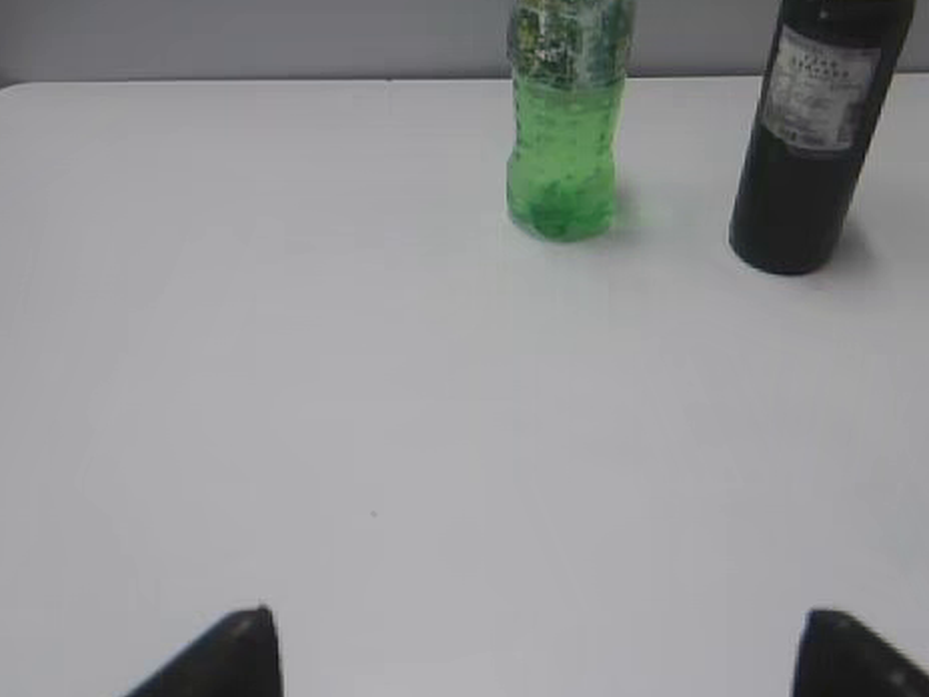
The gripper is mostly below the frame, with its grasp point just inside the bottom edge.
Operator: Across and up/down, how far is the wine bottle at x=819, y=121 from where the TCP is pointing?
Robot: Right by 132 mm, up by 44 mm.
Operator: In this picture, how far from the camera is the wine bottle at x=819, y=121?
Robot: 447 mm.
